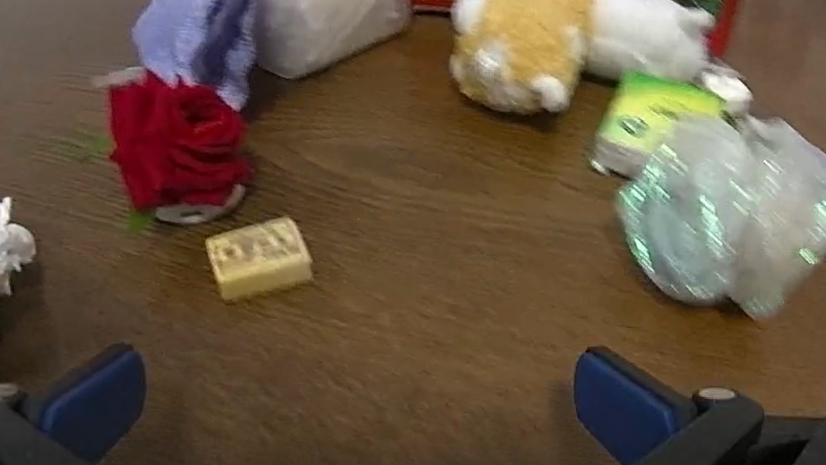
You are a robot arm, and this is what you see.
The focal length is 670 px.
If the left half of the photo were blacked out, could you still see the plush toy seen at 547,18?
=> Yes
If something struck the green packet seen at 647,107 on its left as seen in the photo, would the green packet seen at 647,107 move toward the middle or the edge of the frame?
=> The edge
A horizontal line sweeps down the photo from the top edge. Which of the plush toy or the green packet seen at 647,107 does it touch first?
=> The plush toy
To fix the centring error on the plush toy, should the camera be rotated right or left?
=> Right
